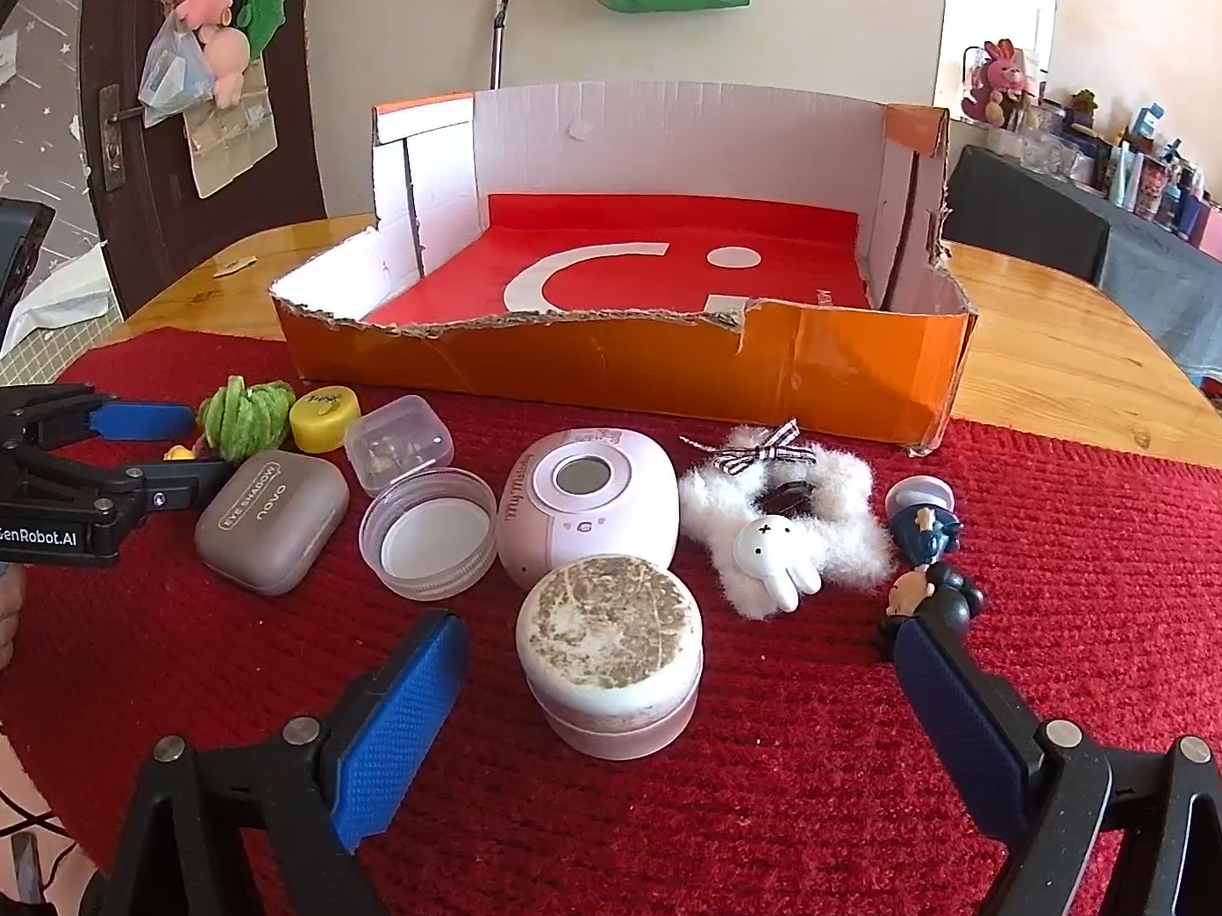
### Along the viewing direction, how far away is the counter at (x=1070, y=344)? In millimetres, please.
About 269 mm

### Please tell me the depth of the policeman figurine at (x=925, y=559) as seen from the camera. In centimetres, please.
About 13.5 cm

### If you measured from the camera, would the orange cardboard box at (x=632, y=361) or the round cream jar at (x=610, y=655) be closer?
The round cream jar

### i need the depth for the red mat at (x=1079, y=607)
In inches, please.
About 5.1 in

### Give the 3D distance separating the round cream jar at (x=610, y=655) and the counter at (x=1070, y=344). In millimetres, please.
About 338 mm

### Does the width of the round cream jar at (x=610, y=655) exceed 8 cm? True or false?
False

